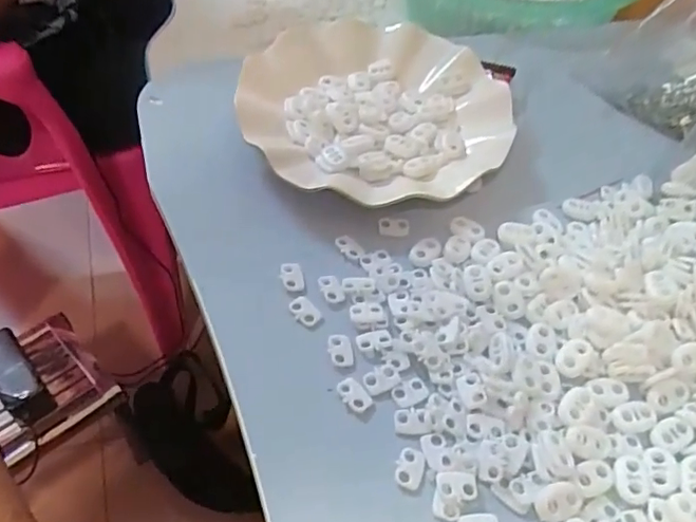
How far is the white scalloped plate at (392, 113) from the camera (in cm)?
40.5
